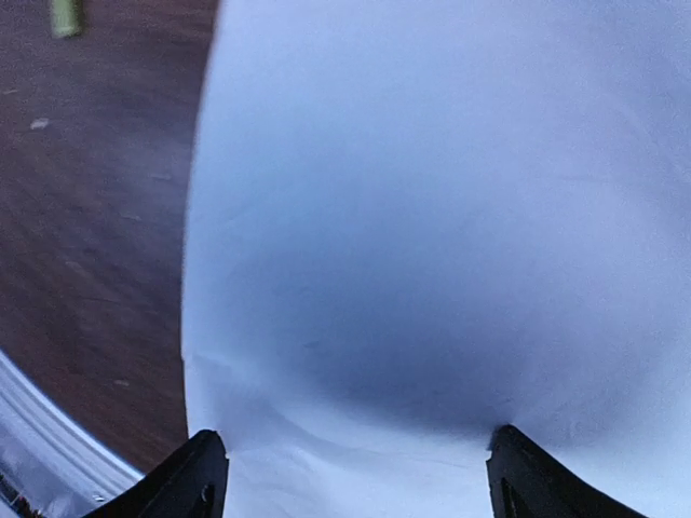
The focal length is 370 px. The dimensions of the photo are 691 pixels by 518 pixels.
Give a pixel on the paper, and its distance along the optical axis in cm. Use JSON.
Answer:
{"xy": [432, 215], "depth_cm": 7.0}

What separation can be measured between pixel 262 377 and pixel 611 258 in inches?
3.62

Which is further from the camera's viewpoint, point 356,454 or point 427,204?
point 356,454

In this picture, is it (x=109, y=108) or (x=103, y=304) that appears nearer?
(x=109, y=108)

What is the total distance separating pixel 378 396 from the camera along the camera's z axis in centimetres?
9.0

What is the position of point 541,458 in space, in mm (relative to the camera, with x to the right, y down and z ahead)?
(45, 47, 69)

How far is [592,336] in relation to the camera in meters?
0.073

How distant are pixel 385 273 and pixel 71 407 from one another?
0.581 ft

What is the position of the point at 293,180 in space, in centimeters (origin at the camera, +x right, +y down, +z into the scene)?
(-1.2, -1.5, 7.3)

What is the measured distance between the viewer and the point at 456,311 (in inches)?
3.04

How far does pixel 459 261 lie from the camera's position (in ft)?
0.238

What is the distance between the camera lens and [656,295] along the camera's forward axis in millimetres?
66

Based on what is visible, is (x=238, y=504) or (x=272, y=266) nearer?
(x=272, y=266)

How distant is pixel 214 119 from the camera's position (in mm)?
70

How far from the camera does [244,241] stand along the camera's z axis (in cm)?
8.0

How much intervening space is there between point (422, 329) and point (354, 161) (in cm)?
4.0

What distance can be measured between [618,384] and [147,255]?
132mm

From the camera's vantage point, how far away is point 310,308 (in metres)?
0.084
